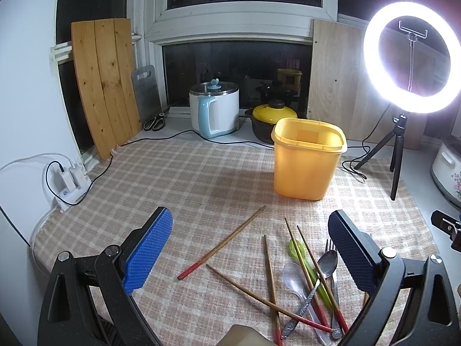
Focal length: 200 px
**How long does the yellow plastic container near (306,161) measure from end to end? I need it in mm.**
about 175 millimeters

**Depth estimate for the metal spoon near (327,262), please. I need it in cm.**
about 26.4 centimeters

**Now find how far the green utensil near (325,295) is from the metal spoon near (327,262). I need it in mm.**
about 58 millimeters

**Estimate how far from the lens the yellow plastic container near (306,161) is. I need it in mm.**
about 341 millimeters

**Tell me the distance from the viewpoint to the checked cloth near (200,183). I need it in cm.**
about 44.2 centimeters

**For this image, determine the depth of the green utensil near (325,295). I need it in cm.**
about 22.0 centimeters

